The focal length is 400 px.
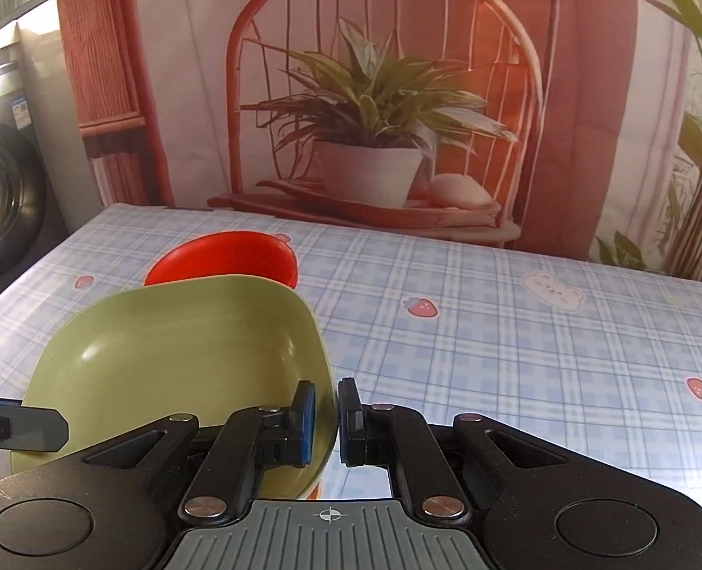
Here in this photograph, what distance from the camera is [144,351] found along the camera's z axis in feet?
0.572

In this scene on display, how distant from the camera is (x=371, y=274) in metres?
0.383

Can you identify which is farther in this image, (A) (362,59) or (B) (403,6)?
(A) (362,59)

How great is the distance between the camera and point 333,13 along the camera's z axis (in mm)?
399

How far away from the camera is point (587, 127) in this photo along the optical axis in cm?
41.4

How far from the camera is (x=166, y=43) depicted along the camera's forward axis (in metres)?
0.453

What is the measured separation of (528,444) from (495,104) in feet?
1.496

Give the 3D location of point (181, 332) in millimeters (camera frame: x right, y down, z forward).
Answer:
(-82, 23, 183)

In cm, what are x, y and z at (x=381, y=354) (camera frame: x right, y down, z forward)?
(2.3, 5.2, 30.1)

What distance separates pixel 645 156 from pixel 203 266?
0.541 m

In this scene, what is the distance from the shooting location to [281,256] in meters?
0.310

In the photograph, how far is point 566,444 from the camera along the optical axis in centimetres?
22.7

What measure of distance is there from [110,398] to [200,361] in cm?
4.7

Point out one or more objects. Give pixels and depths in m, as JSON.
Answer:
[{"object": "blue checked cloth", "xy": [532, 349], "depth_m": 0.299}]

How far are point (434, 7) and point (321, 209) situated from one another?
319mm

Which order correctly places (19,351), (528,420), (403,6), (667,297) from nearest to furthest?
(528,420), (19,351), (667,297), (403,6)

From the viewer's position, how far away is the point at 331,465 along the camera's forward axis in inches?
8.92

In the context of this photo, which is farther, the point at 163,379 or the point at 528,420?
the point at 528,420
